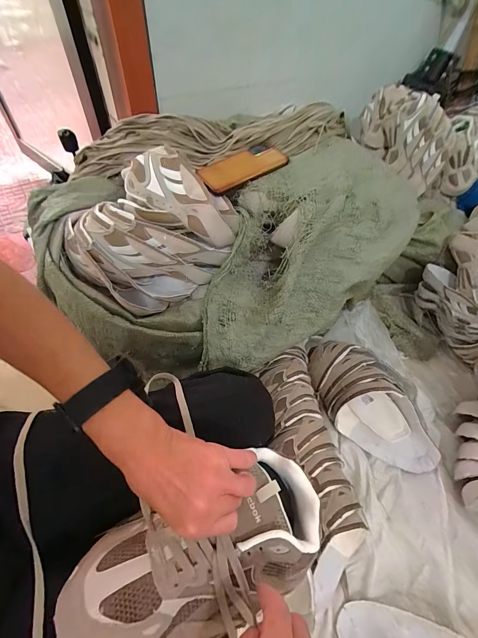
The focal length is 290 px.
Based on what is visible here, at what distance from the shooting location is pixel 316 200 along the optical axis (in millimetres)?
486

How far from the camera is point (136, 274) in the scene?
534 millimetres

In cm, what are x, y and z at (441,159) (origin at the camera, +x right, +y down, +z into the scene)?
(65.2, -51.2, 93.2)

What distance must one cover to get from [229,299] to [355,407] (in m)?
0.416

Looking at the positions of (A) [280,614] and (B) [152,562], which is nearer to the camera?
(A) [280,614]

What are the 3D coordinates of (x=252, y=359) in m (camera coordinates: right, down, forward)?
(0.028, 0.082, 0.587)

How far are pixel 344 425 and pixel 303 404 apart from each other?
0.159 m

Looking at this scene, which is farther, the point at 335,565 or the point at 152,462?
the point at 335,565

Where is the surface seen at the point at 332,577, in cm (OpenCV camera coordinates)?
(17.5, 48.2, 54.0)

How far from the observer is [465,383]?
0.795 m

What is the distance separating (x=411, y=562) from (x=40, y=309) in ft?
2.476

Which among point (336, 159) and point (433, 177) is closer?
point (336, 159)

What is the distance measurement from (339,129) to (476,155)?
0.733 meters

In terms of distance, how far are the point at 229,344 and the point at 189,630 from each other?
1.220 feet

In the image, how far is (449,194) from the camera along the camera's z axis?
102.4 cm

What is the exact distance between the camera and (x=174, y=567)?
0.840 ft

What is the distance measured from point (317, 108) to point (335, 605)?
35.32 inches

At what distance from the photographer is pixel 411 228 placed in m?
0.537

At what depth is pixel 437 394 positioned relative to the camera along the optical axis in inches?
29.55

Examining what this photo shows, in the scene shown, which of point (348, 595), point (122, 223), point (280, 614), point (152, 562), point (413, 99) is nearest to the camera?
point (280, 614)

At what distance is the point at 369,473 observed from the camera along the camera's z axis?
2.057 feet

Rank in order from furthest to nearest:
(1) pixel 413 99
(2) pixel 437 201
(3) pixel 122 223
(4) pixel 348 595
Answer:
(2) pixel 437 201 > (1) pixel 413 99 > (4) pixel 348 595 > (3) pixel 122 223

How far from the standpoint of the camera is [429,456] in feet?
2.105
